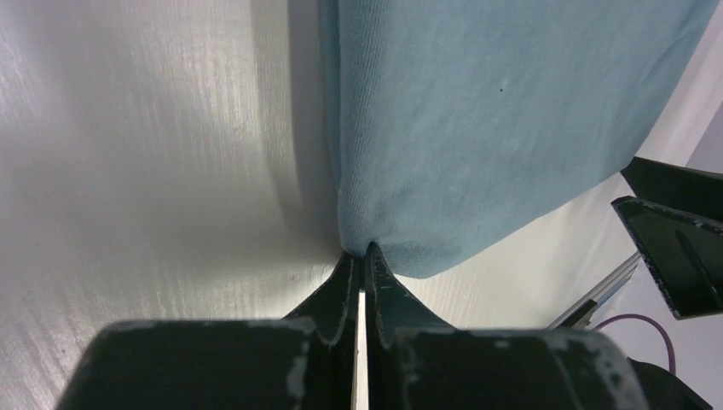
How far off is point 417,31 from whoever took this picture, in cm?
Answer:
11.7 centimeters.
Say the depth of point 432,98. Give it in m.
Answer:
0.136 meters.
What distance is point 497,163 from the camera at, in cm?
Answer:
17.9 centimeters.
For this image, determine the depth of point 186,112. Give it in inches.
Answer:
3.5 inches.
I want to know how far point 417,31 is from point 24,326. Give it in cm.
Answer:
13.3 centimeters.
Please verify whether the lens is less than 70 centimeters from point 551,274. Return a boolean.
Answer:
True
